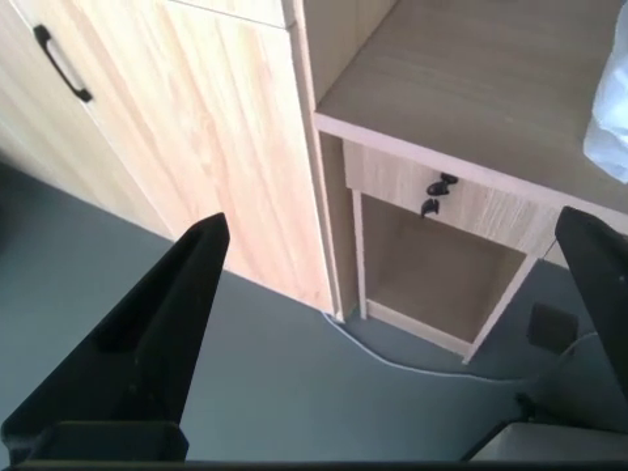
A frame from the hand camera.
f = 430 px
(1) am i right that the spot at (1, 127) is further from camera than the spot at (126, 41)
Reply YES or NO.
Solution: YES
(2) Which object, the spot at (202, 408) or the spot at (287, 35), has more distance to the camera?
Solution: The spot at (202, 408)
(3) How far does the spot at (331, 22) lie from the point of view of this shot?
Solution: 498mm
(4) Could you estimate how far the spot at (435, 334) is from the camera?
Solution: 1010mm
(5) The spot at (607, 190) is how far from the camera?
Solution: 437mm
